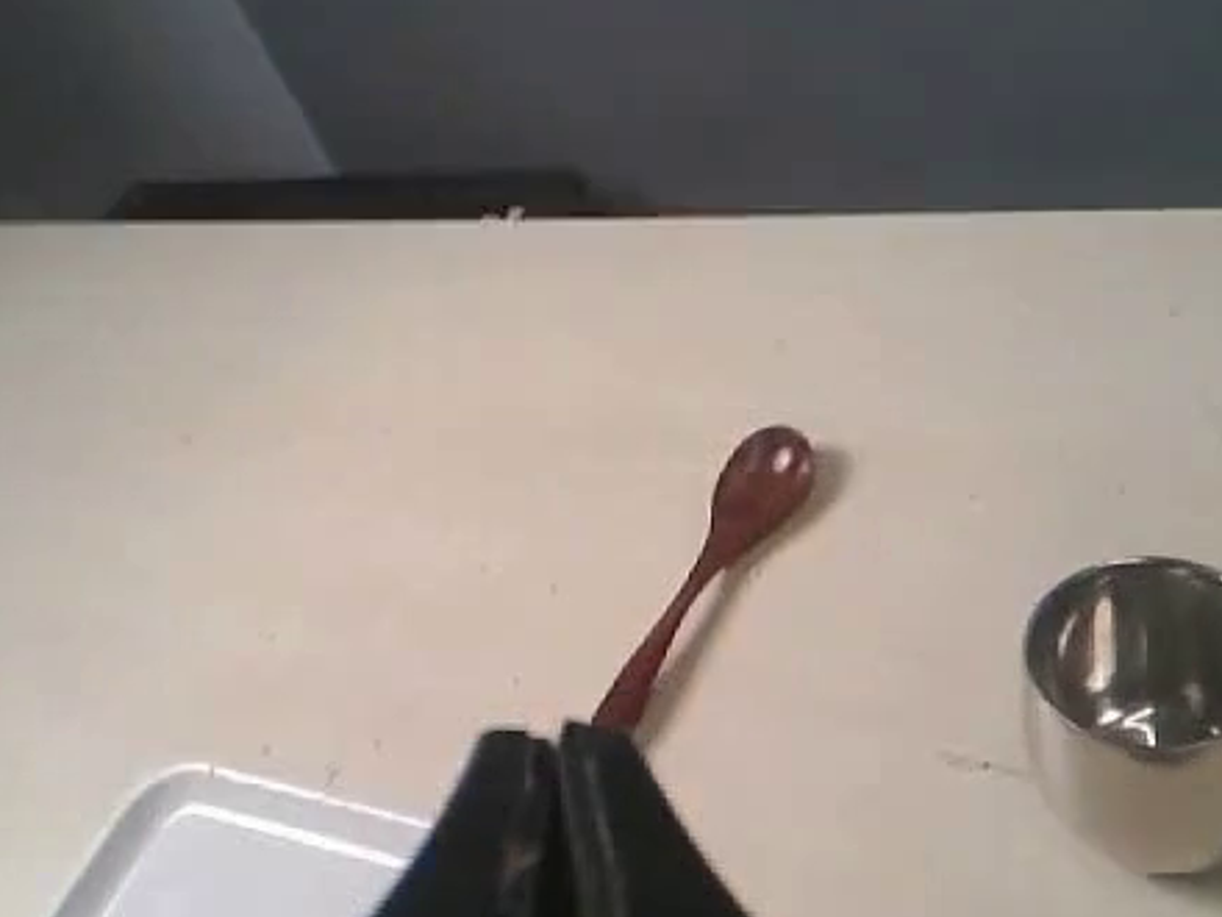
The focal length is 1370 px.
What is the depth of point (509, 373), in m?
0.715
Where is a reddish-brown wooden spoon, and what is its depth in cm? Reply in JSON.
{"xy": [770, 473], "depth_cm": 57.2}
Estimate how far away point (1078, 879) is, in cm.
42.2
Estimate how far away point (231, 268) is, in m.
0.910
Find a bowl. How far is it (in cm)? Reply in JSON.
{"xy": [1165, 732], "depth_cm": 39.7}
